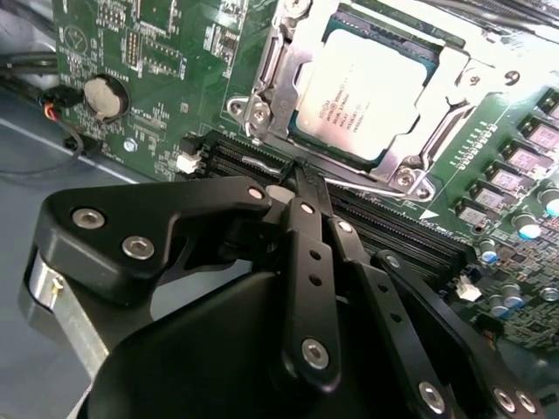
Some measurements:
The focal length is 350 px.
distance between the thin lever located at [363, 187] and the surface at [553, 209] (cm) = 7.7
distance between the surface at [480, 357] and the socket located at [262, 75] (cm) = 12.4
distance between the cpu located at [370, 91] and the surface at [419, 202] (cm) = 6.1
distance between the surface at [464, 197] and the surface at [292, 152] (cm) = 8.2
distance between the surface at [479, 99] and the surface at [533, 179] (cm) = 4.5
the surface at [553, 209] camera range (cm) = 13.9
